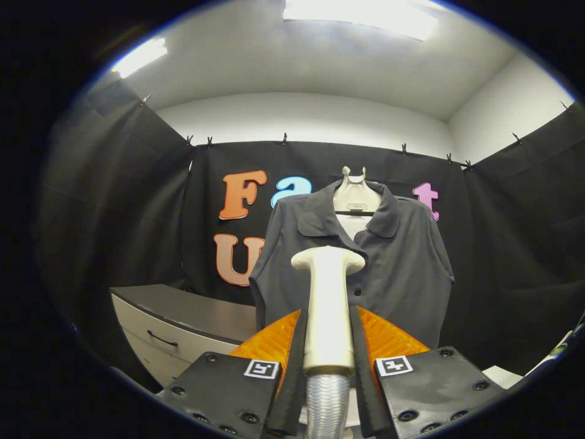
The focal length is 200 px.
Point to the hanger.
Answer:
(355, 194)

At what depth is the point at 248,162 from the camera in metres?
1.309

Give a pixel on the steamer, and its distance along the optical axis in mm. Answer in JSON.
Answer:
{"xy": [328, 305], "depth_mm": 126}

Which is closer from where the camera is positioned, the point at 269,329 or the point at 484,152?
the point at 269,329

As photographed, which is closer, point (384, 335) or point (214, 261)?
point (384, 335)

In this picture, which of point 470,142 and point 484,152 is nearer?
point 484,152

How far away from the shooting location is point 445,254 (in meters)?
0.347

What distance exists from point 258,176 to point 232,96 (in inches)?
58.34

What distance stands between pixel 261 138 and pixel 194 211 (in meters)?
0.813

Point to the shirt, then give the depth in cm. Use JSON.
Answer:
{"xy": [384, 269], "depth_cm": 37.5}

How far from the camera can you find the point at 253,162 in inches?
51.39

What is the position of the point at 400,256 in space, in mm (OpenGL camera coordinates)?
(232, -92, -379)

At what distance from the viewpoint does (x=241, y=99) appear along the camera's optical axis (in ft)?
5.755

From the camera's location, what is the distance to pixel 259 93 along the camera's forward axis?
5.776 feet

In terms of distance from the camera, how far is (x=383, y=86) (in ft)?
4.838

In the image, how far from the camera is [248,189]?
1233mm

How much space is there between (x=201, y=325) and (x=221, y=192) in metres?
0.996

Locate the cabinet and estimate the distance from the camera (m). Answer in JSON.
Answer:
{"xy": [177, 331], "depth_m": 0.379}

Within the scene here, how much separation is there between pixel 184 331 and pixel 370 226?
556 millimetres

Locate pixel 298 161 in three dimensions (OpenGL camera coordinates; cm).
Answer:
(2.7, 43.8, -126.5)

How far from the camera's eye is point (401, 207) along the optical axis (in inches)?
16.97
